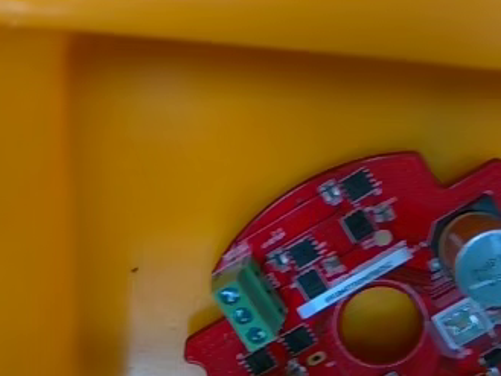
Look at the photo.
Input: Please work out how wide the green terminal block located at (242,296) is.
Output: about 0.7 inches
